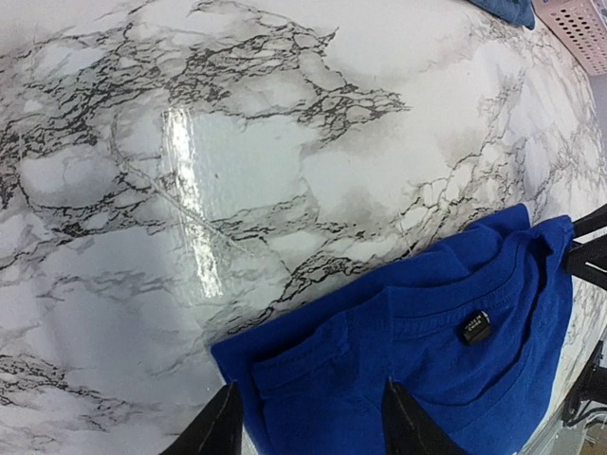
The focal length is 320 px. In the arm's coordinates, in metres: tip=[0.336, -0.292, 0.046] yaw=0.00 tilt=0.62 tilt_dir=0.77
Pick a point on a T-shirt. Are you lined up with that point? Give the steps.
T-shirt: at (310, 370)
Going straight down, the gripper lands at: (280, 369)
Error right in the picture ~ 0.012 m
Error up in the picture ~ -0.002 m
Picture right, in the arm's axes = (cos(yaw), sin(yaw)) = (cos(0.00), sin(0.00)) = (1.000, 0.000)
Picture up, in the arm's axes = (-sin(yaw), cos(yaw)) = (0.000, 1.000)
Move = error right * picture right + error up * picture up = 0.012 * (1.000, 0.000) + (-0.002) * (0.000, 1.000) = (0.012, -0.002) m
Goal = tip + move = (0.336, -0.292) + (0.012, -0.002) = (0.348, -0.294) m
Length of the move = sqrt(0.012**2 + (-0.002)**2) = 0.012 m
Lined up (within 0.02 m)? 0.012 < 0.02, so yes
